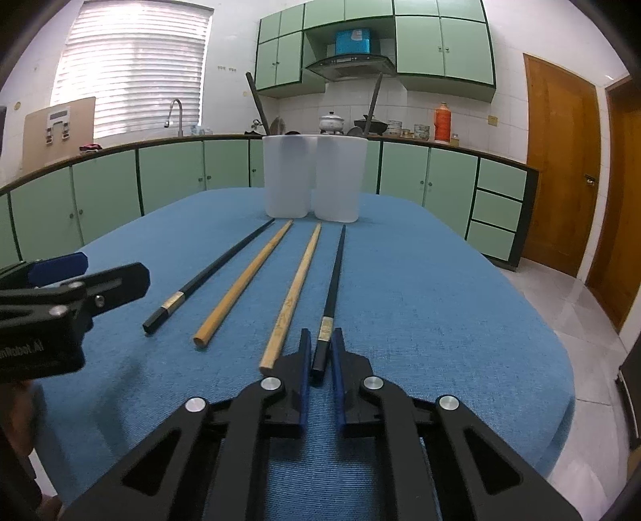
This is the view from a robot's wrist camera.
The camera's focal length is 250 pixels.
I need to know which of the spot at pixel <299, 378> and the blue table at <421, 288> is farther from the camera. the blue table at <421, 288>
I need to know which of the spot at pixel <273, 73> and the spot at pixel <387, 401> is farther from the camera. the spot at pixel <273, 73>
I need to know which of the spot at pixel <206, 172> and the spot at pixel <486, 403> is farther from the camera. the spot at pixel <206, 172>
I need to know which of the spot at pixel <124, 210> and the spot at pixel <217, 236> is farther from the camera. the spot at pixel <124, 210>
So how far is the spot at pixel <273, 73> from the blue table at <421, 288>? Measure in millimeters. 2718 millimeters
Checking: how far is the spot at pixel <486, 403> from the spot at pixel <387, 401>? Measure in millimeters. 67 millimeters
